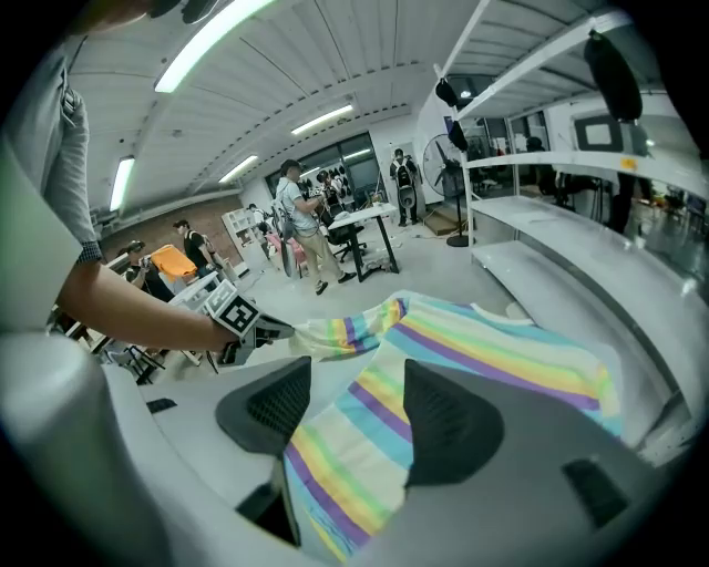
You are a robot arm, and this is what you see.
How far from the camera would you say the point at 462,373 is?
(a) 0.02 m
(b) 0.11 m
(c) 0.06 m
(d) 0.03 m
(c) 0.06 m
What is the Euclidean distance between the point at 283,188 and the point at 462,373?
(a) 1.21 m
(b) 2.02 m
(b) 2.02 m
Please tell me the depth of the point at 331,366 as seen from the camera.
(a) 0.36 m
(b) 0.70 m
(a) 0.36 m
